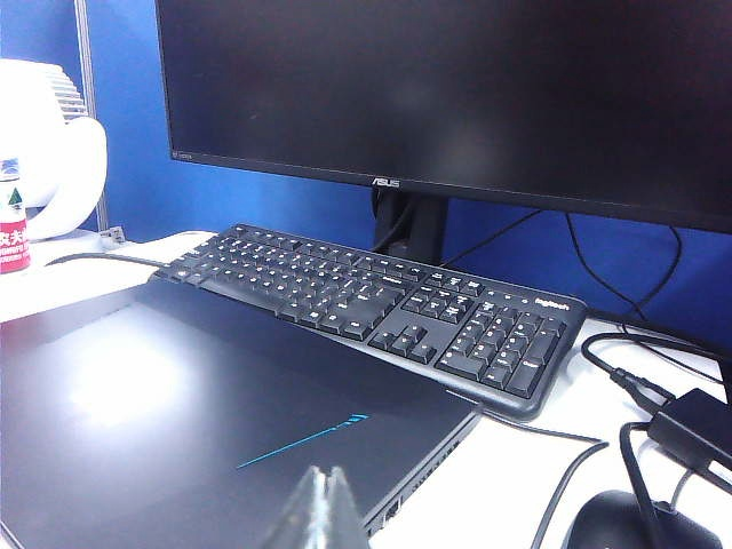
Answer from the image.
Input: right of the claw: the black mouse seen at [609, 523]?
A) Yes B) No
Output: A
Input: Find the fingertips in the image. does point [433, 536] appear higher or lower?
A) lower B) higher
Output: A
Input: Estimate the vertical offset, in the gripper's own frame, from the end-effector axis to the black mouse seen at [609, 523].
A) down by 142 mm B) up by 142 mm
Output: A
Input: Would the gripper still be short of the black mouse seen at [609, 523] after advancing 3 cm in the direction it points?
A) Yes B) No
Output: A
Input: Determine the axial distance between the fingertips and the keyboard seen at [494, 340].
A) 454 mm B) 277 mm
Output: B
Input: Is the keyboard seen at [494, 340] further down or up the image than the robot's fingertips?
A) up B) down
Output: A
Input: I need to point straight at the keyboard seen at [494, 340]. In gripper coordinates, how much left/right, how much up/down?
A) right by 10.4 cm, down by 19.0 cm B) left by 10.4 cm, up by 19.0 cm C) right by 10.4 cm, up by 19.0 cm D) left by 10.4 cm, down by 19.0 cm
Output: A
